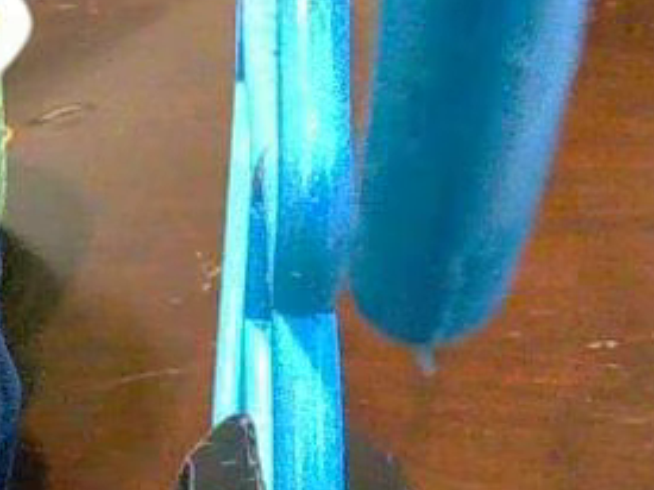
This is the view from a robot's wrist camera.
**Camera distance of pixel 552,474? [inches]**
Close to 8.9 in.

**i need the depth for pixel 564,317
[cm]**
Pixel 564,317 sits about 27.2 cm away.

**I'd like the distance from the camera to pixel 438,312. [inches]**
Roughly 3.0 in.

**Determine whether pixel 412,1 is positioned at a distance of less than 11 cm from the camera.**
Yes.

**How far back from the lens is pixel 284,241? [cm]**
Estimated at 8.0 cm.

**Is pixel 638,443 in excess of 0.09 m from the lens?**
Yes.

